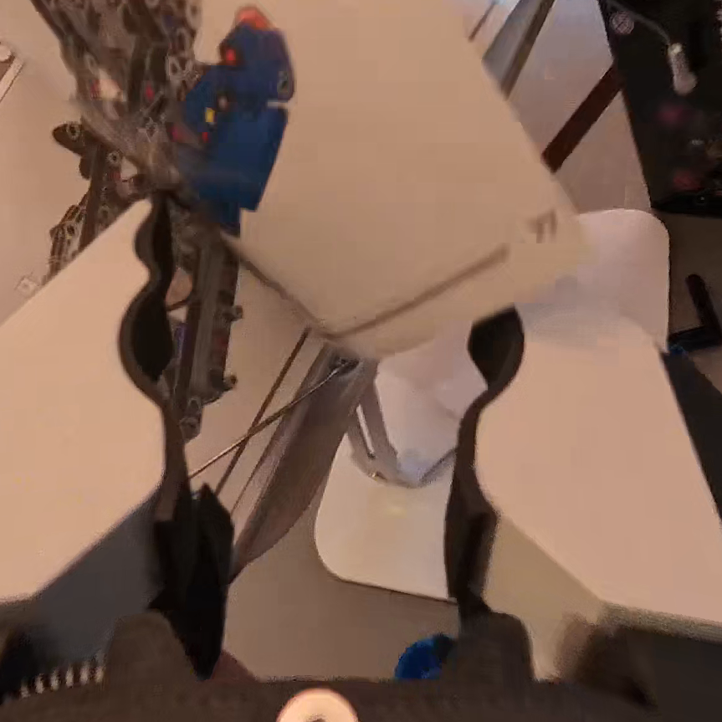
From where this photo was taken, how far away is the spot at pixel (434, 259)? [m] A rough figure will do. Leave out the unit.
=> 0.10
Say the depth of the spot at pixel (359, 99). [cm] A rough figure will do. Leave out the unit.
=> 9
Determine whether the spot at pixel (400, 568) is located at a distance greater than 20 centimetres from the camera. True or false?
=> true
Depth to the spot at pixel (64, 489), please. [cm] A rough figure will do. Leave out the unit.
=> 7
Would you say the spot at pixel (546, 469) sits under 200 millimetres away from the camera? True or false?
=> true
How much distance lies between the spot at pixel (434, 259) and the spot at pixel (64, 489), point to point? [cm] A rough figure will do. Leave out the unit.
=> 6
